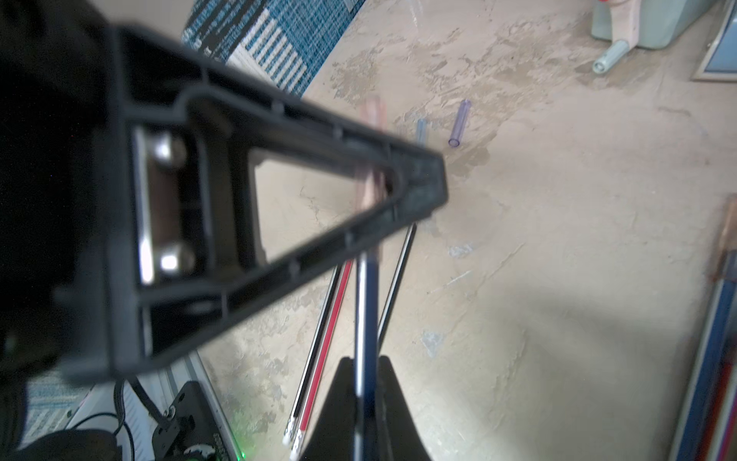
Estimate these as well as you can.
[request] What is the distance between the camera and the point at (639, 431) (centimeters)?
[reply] 13.1 cm.
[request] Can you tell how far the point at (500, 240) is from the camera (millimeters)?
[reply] 200 mm.
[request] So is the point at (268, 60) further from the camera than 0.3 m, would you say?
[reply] Yes.
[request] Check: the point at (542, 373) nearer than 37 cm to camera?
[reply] Yes.
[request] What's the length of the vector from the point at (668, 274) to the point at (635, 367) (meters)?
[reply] 0.054 m.
